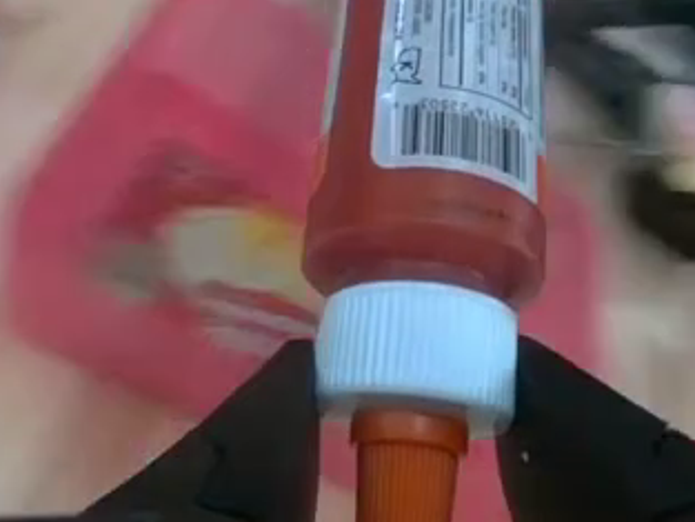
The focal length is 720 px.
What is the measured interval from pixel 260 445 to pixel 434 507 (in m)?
0.03

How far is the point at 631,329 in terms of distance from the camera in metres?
0.49

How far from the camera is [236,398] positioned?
0.273ft

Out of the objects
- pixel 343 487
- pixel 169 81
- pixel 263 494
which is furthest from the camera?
pixel 169 81

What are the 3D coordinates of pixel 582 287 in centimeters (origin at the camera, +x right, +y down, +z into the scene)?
(12.1, 1.3, 36.9)

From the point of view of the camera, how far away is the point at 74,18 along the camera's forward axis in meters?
0.36

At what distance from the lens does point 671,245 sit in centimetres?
56.2

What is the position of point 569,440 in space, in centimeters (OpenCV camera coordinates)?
(2.3, 1.9, 7.6)

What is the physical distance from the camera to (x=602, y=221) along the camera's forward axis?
1.762ft

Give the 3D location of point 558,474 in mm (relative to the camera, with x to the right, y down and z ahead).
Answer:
(23, 23, 79)

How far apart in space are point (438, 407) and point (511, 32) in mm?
61

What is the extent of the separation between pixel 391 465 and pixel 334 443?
0.20m

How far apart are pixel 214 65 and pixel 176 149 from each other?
0.186 ft

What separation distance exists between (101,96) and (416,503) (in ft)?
0.72

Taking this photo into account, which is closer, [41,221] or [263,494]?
[263,494]

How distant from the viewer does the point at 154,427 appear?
0.28 metres

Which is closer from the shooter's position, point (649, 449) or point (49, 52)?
point (649, 449)

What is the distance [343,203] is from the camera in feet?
0.33

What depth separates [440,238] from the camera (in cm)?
9.7

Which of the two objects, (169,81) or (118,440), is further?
(169,81)

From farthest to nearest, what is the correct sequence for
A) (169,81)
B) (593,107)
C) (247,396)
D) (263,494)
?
(593,107) > (169,81) > (247,396) > (263,494)

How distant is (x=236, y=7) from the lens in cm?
33.9

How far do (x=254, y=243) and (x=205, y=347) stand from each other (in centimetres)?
10.0
